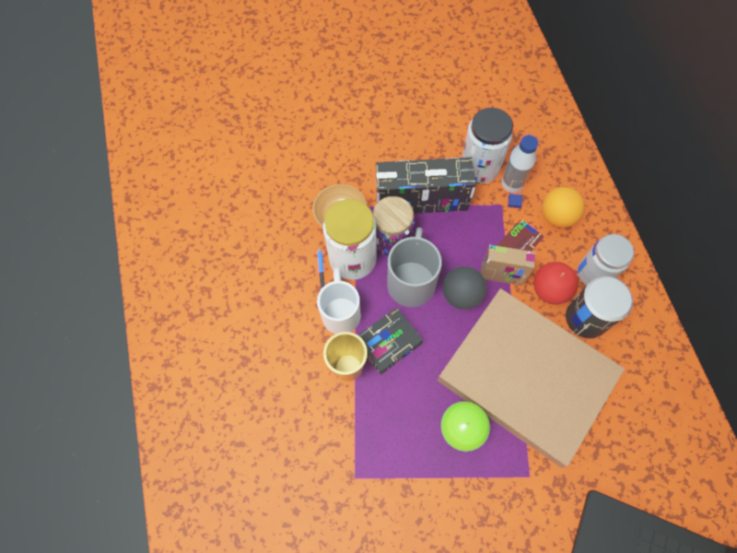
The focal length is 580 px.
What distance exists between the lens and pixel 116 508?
4.984ft

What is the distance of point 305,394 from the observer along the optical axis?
0.959 meters

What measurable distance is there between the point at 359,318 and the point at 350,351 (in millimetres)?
64

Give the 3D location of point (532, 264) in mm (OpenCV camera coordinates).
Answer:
(268, -19, 943)

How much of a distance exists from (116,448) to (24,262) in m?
0.668

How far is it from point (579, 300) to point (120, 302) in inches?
53.10

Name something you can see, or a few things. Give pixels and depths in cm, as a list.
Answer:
- mug [413, 269]: 103.1 cm
- jar [350, 238]: 89.1 cm

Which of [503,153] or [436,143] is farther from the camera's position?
[436,143]

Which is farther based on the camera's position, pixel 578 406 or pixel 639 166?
pixel 639 166

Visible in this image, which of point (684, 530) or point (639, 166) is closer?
point (684, 530)

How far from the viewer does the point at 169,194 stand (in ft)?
3.620

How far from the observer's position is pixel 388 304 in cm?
101.1

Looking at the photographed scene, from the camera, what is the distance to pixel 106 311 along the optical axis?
1.721 metres

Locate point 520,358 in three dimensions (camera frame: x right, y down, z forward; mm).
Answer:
(247, 132, 936)

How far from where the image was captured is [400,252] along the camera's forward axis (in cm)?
97.7

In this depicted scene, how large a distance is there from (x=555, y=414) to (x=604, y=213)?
40.0 centimetres

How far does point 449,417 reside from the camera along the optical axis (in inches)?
34.78

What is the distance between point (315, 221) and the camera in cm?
107.6
